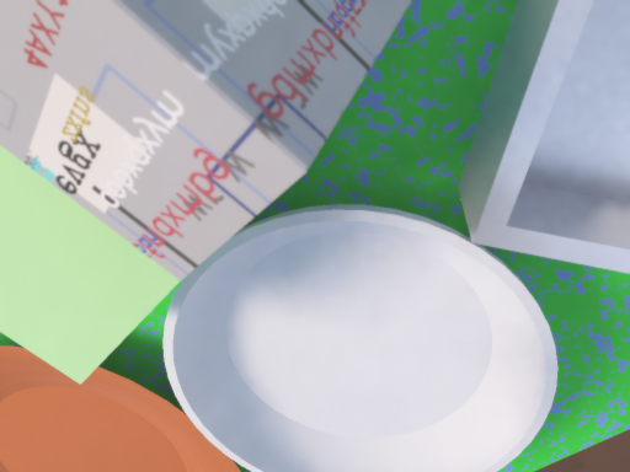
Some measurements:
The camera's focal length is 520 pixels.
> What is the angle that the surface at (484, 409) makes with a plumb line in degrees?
51
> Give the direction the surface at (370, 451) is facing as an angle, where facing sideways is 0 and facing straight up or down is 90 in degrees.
52
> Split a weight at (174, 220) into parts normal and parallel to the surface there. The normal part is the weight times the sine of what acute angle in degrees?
70
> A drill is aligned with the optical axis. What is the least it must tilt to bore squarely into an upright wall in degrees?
59
